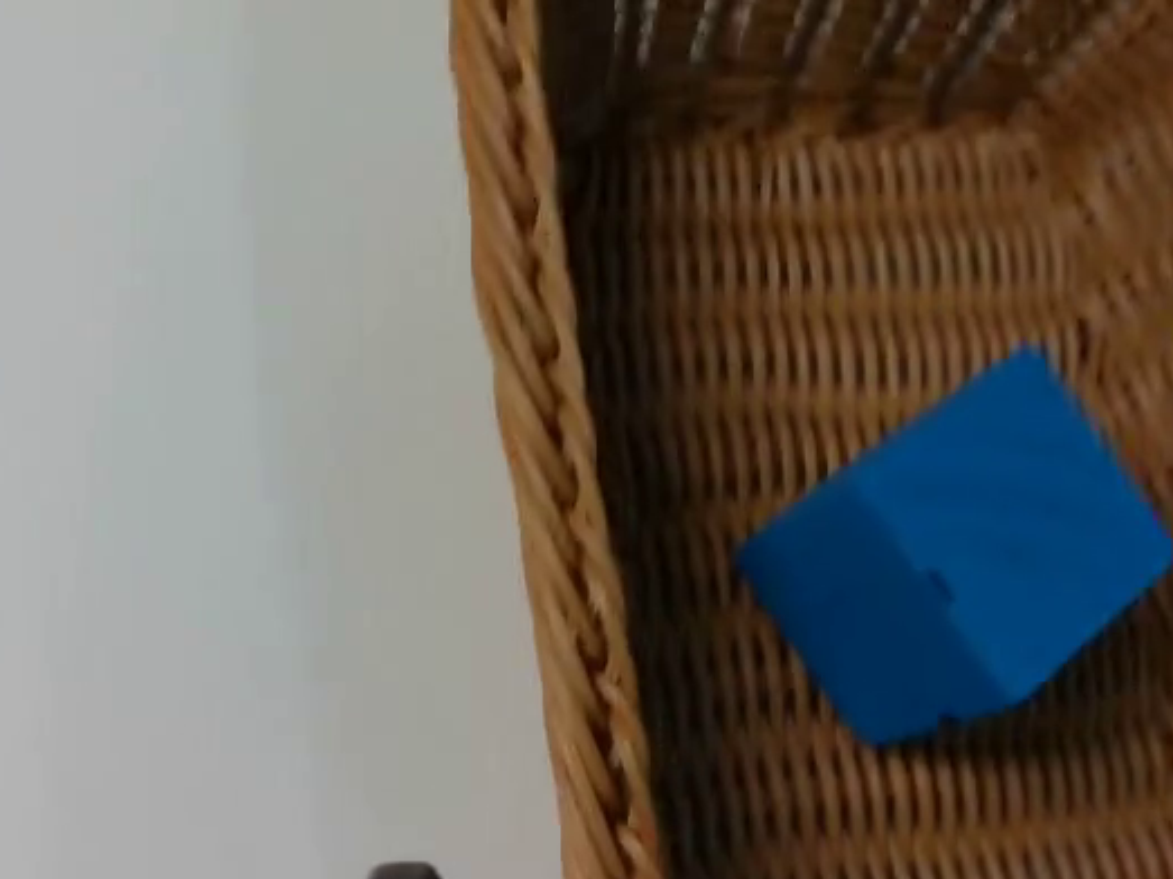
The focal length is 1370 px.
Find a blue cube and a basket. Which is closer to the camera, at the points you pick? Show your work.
Blue cube: at (947, 570), depth ≈ 25.5 cm
Basket: at (768, 218), depth ≈ 33.3 cm
Compare the depths: 25.5 < 33.3
Closer: blue cube
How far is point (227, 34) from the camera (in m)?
0.317
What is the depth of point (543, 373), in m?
0.241
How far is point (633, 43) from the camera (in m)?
0.313
